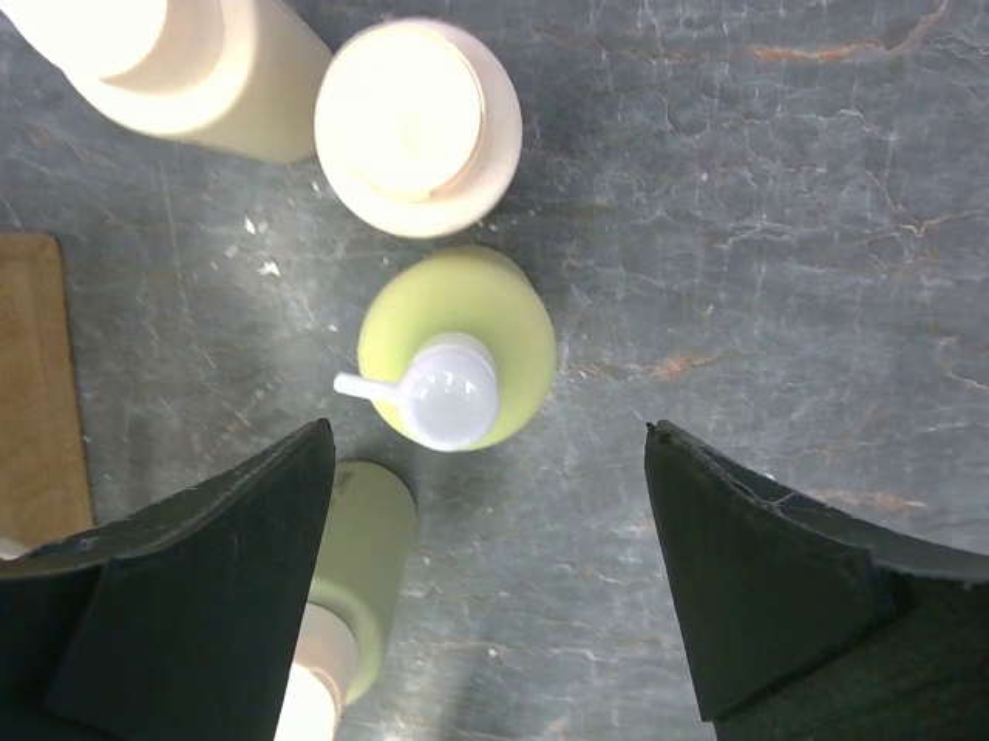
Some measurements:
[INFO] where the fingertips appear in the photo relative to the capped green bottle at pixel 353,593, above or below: Above.
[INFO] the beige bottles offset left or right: 0.092 metres left.
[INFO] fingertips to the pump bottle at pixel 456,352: 0.037 metres.
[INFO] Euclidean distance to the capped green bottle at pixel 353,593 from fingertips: 0.135 metres.
